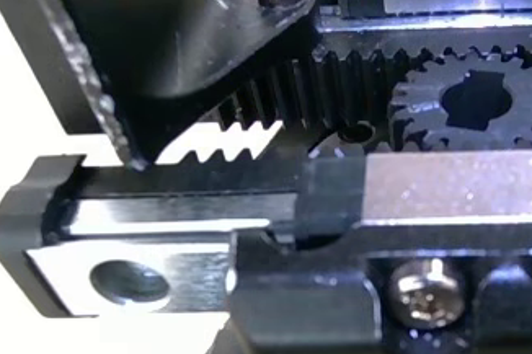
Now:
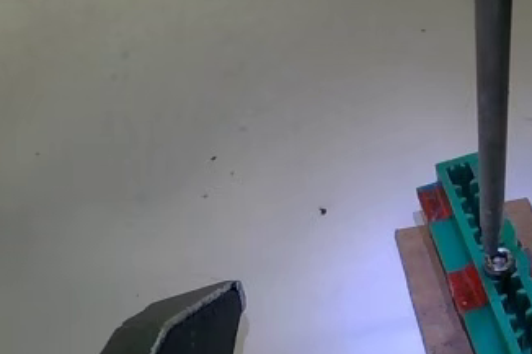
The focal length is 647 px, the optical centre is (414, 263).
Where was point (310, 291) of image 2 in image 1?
out of view
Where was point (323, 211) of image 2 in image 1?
out of view
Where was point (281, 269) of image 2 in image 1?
out of view
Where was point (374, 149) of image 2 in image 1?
out of view
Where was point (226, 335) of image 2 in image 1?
on the gripper
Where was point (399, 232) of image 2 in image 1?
out of view
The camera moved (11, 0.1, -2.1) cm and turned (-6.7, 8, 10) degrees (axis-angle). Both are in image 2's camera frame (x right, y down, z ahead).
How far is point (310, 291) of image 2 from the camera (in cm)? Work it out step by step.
In image 1: out of view, so can't triangulate
Depth ≈ 12.3 cm
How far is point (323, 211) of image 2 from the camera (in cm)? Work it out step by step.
In image 1: out of view, so can't triangulate
Depth ≈ 13.5 cm
